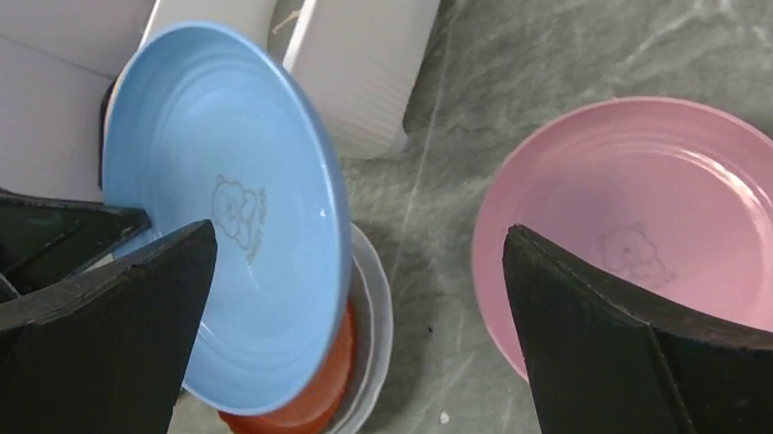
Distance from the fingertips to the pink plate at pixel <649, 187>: 10 inches.
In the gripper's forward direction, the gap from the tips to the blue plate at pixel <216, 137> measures 4 inches.
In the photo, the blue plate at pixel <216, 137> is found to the left of the gripper.
